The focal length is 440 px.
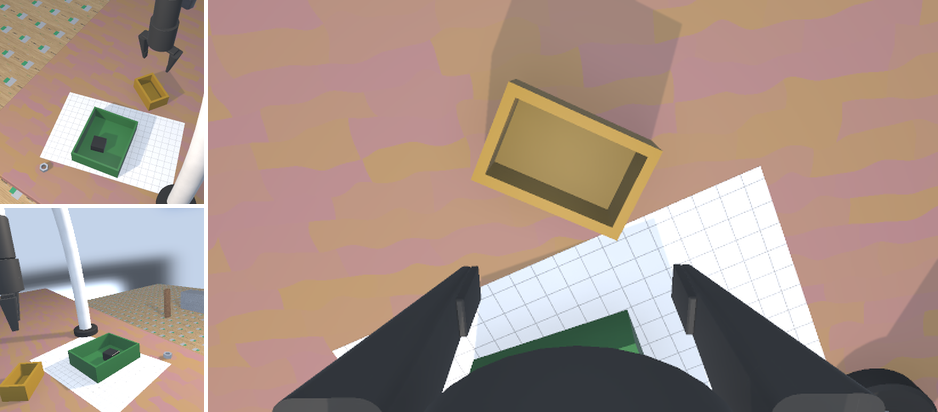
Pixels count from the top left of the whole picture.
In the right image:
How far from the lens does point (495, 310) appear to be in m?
0.321

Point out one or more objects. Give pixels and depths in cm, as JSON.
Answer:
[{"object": "tray", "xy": [565, 159], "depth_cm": 28.4}]

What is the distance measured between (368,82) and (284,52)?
5.1cm

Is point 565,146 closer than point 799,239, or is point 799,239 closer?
point 565,146

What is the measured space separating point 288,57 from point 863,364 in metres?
0.451

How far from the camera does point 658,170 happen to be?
0.290 meters

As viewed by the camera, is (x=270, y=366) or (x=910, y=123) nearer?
(x=910, y=123)

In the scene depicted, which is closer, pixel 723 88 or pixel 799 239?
pixel 723 88

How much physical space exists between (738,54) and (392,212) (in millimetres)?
243

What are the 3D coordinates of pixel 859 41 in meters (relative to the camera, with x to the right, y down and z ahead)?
(0.173, -0.099, 0.267)

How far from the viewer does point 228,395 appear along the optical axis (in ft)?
1.121

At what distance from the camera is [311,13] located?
10.21 inches

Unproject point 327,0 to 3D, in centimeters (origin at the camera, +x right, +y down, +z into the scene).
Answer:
(-14.2, -11.9, 25.7)

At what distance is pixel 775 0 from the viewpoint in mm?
260

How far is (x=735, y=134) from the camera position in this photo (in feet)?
0.930

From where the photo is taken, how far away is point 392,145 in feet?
0.929

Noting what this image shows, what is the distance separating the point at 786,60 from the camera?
270 millimetres

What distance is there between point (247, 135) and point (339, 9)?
10.1 cm
